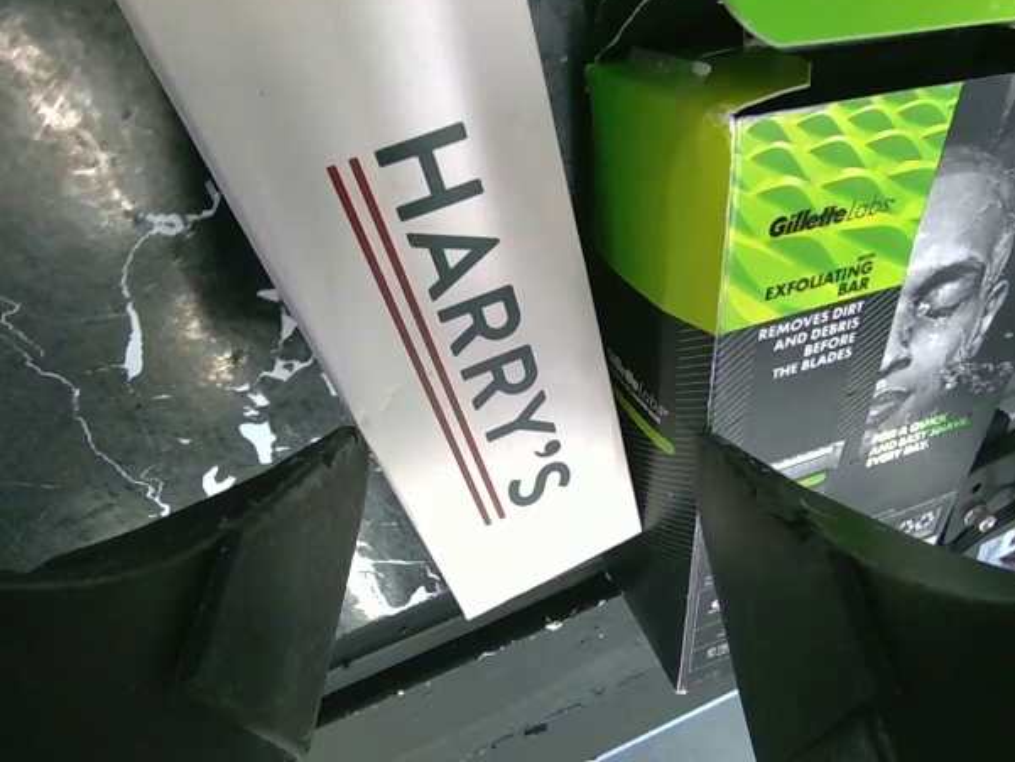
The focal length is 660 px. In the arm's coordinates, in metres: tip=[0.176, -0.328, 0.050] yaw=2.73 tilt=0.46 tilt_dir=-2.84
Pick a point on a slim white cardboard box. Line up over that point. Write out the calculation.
Slim white cardboard box: at (358, 93)
Where the gripper would land: (524, 430)
Gap right in the image ≈ -0.027 m
Gap up in the image ≈ 0.075 m
Image right, in the arm's axes = (cos(yaw), sin(yaw)) = (cos(2.73), sin(2.73)) = (-0.916, 0.400)
Image up, in the arm's axes = (-sin(yaw), cos(yaw)) = (-0.400, -0.916)
Move = gap right · image right + gap up · image up = -0.027 · (-0.916, 0.400) + 0.075 · (-0.400, -0.916) = (-0.005, -0.080) m
Goal = tip + move = (0.176, -0.328) + (-0.005, -0.080) = (0.171, -0.408) m
Distance to move = √((-0.005)² + (-0.080)²) = 0.080 m
Lined up before the move (within 0.02 m)? 0.080 ≥ 0.02, so no
